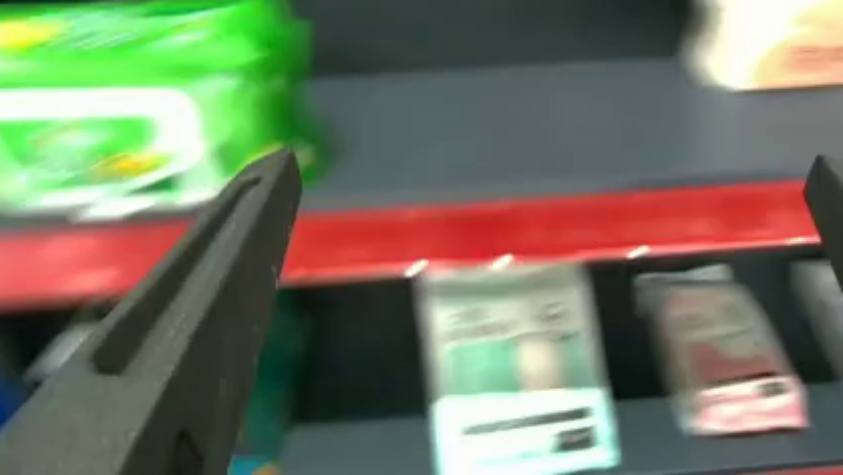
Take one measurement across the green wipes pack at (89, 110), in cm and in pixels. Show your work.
Actual size: about 11.6 cm
Endpoints: (85, 3), (95, 220)
Size in pixels = sqrt((95 - 85)^2 + (220 - 3)^2) = 217 px
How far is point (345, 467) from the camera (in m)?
0.679
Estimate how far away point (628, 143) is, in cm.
40.2
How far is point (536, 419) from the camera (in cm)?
64.4
